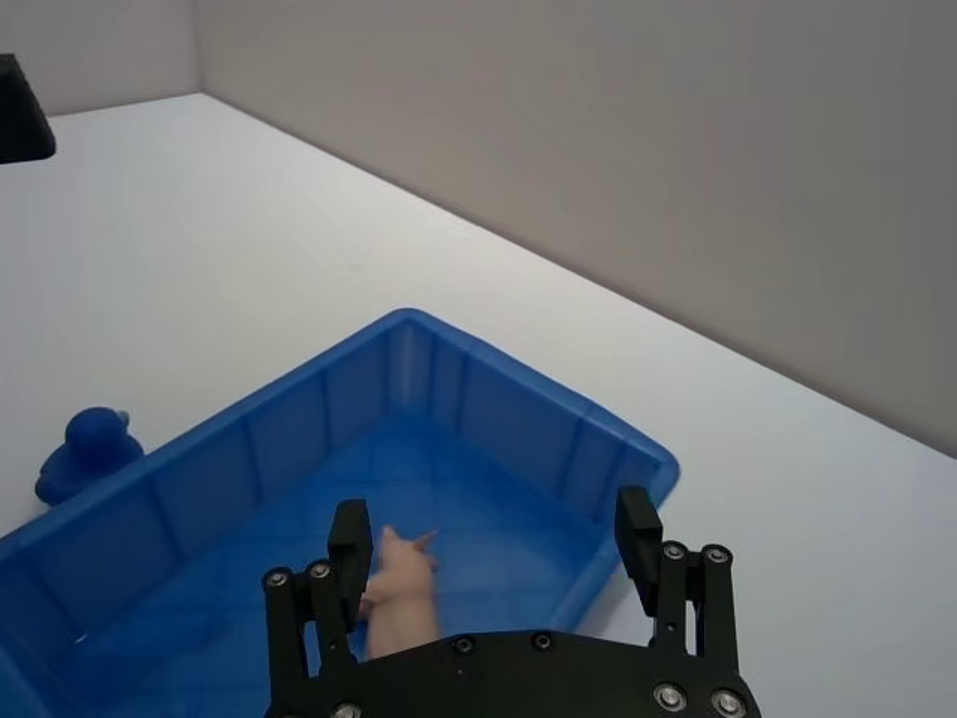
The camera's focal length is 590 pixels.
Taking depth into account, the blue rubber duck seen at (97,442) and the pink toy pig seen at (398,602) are 174 millimetres apart.
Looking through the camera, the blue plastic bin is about 264 millimetres away.
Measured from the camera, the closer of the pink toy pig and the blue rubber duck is the pink toy pig.
